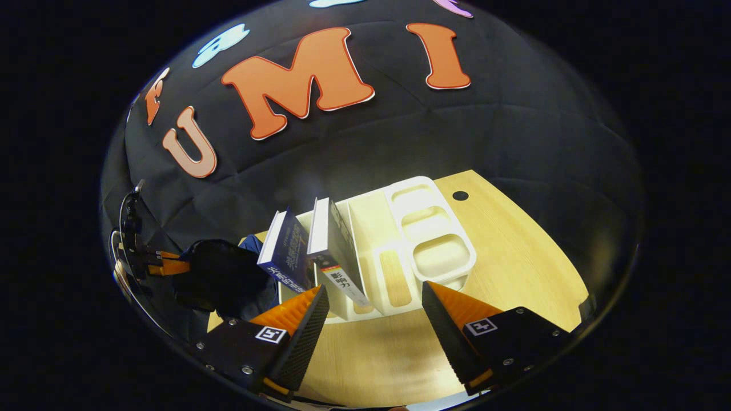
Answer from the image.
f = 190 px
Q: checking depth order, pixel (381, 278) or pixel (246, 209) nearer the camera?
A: pixel (381, 278)
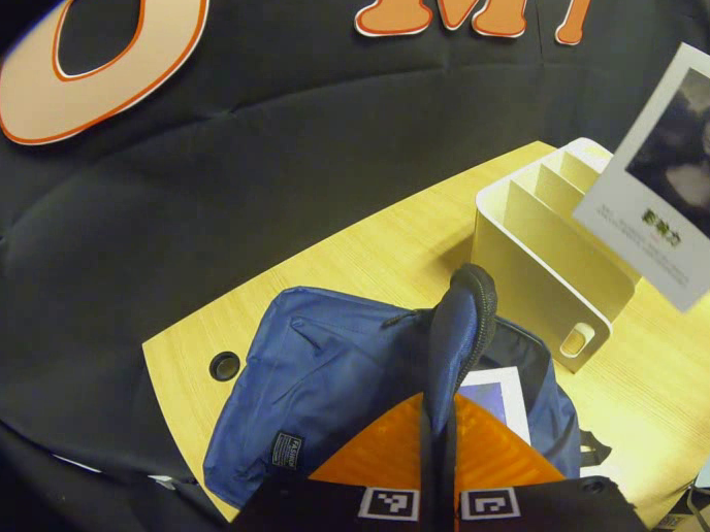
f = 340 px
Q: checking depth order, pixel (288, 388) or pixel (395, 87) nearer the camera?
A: pixel (288, 388)
